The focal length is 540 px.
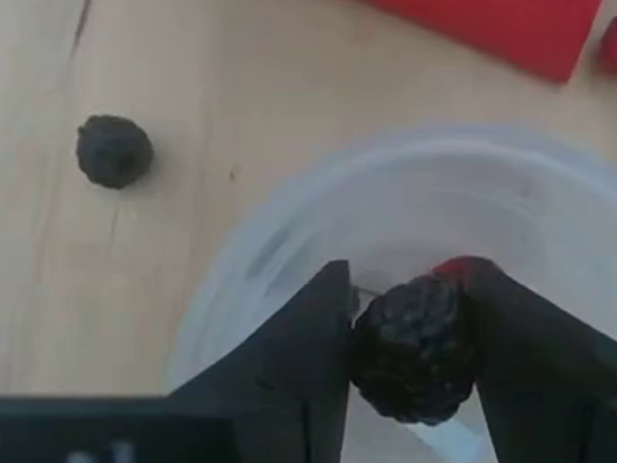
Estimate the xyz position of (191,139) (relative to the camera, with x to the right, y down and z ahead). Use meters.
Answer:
(-0.041, -0.033, 0.197)

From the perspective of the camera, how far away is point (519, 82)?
0.633 feet

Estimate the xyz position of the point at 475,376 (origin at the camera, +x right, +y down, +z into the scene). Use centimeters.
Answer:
(3.0, 2.6, 9.4)

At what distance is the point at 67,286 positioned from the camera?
19.3 centimetres

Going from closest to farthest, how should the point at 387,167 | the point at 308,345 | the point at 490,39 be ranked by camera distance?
the point at 308,345 → the point at 387,167 → the point at 490,39

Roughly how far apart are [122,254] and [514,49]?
0.156 meters

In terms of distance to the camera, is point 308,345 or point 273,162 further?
point 273,162

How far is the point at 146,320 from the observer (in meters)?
0.190

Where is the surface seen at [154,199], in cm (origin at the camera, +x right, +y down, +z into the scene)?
(-5.3, -1.1, 19.5)

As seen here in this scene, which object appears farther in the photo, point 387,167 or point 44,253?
point 44,253

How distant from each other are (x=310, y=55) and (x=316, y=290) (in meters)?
0.128

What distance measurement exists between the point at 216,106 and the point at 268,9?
0.137ft

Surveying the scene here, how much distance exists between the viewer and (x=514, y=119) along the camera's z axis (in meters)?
0.191

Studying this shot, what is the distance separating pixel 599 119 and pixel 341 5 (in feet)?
0.341

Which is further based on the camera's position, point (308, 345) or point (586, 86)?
point (586, 86)

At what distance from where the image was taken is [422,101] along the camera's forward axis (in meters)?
0.194

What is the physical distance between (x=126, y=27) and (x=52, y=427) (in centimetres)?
19.5

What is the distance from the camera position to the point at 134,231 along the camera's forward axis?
194mm

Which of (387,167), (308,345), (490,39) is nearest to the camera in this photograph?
(308,345)

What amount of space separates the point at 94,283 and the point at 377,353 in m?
0.130

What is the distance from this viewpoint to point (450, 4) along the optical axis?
0.619 feet

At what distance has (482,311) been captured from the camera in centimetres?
9.0

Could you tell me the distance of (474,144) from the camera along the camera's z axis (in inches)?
4.30
